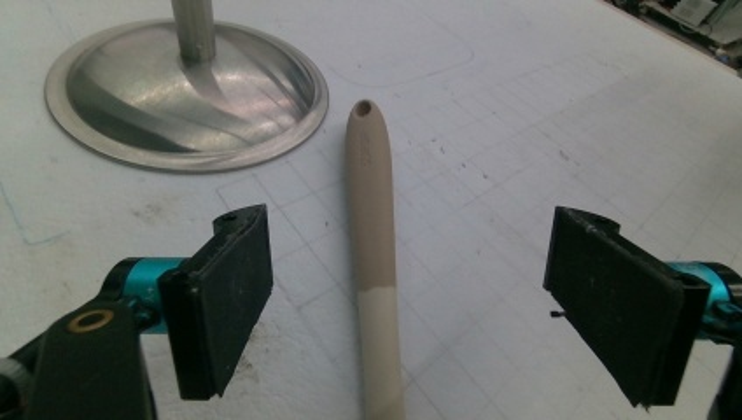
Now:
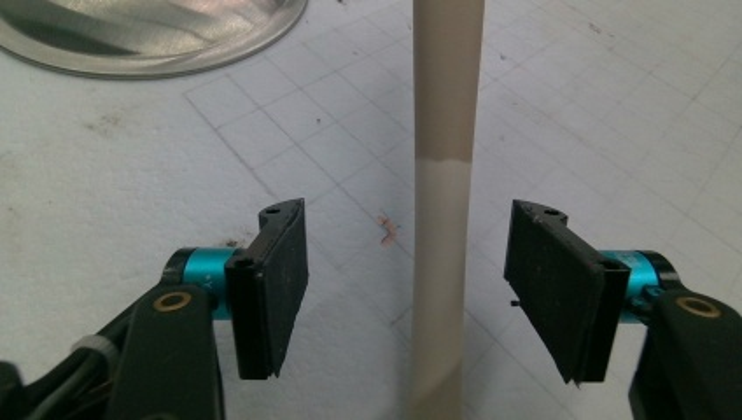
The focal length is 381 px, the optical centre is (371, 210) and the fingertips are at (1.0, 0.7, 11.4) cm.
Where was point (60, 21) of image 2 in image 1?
[126, 117]
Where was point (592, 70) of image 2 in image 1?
[558, 195]
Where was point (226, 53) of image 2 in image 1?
[256, 155]
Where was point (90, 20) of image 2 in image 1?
[147, 118]
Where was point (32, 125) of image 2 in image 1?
[89, 208]
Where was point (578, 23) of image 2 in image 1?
[550, 150]
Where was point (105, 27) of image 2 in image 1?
[159, 125]
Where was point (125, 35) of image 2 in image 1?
[174, 134]
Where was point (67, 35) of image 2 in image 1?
[127, 131]
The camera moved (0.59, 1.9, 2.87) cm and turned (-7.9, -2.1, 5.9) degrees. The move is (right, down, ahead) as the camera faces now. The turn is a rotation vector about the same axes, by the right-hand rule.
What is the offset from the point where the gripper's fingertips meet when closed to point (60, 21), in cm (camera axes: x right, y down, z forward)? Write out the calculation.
In image 1: (126, 117)
Lens distortion: small
Corrected for the turn = (126, 117) rotated by (7.9, 2.1, -5.9) degrees = (125, 88)
Parallax in y = 88 - 21 = 67 px
Pixels from centre = 88 - 210 = -122 px
Depth = (focal length · move down - pixels from centre · move ahead) / parallax = (381 · 1.9 - (-122) · 2.87) / 67 = (723.9 - (-350.14)) / 67 = 1074.04 / 67 = 16.0 cm
Right of the camera ≈ -13.2 cm
Down from the camera ≈ -8.0 cm
Offset = (right, down, depth) - fingertips = (-13.2, -8.0, 16.0) - (1.0, 0.7, 11.4) = (-14.2, -8.7, 4.6) cm
Would closing now pinch that exact spot? no
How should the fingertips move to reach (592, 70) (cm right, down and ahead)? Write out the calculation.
In image 1: (558, 195)
Lens distortion: small
Corrected for the turn = (558, 195) rotated by (7.9, 2.1, -5.9) degrees = (574, 120)
Parallax in y = 120 - 70 = 50 px
Pixels from centre = 120 - 210 = -90 px
Depth = (focal length · move down - pixels from centre · move ahead) / parallax = (381 · 1.9 - (-90) · 2.87) / 50 = (723.9 - (-258.3)) / 50 = 982.2 / 50 = 19.6 cm
Right of the camera = (x - centre x) · depth / focal length = (592 - 371) · 19.6 / 381 = 11.4 cm
Down from the camera = (y - centre y) · depth / focal length = (70 - 210) · 19.6 / 381 = -7.2 cm
Offset = (right, down, depth) - fingertips = (11.4, -7.2, 19.6) - (1.0, 0.7, 11.4) = (10.4, -7.9, 8.2) cm
Would closing now pinch that exact spot? no
